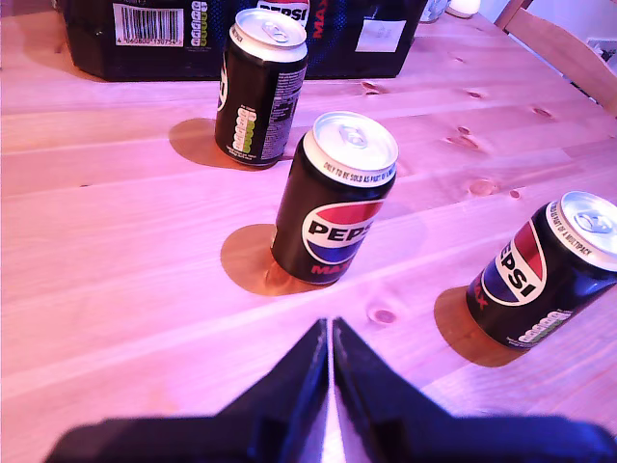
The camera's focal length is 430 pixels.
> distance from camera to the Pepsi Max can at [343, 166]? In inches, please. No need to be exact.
Approx. 10 in
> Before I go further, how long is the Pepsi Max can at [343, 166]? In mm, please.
Approx. 119 mm
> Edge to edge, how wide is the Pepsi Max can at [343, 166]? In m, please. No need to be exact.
Approx. 0.06 m
